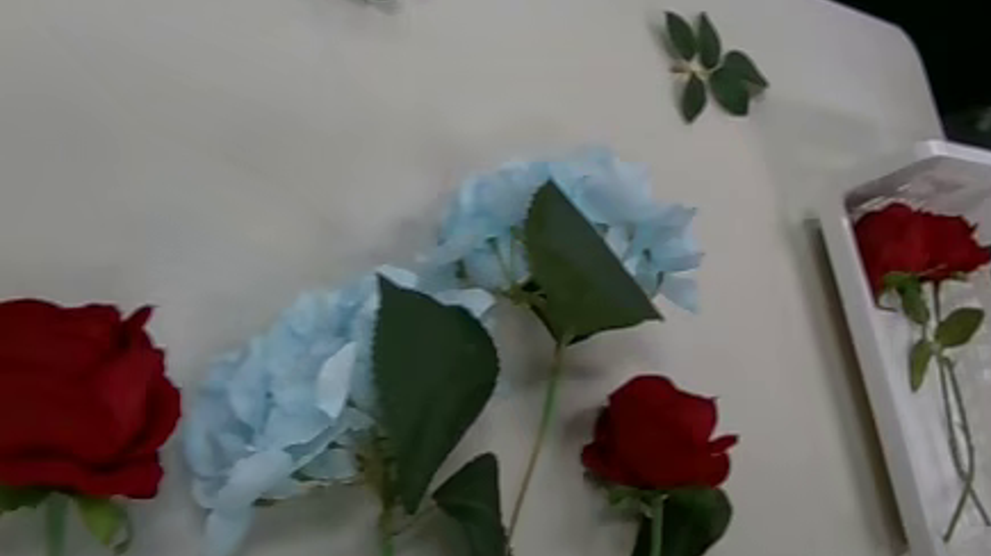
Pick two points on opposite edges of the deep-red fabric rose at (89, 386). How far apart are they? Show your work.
Actual size ~ 6.5 cm
Edges: (89, 306), (89, 495)
Size in the image = 495 - 306 = 189 px
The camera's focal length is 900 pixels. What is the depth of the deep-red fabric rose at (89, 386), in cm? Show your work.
Depth = focal length * actual size / size in the image = 900 * 6.5 / 189 = 31.0 cm
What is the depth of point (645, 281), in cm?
49.6
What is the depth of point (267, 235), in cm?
42.5
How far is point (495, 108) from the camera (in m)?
0.56
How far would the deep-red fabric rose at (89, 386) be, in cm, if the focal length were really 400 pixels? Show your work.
Depth = focal length * actual size / size in the image = 400 * 6.5 / 189 = 13.8 cm
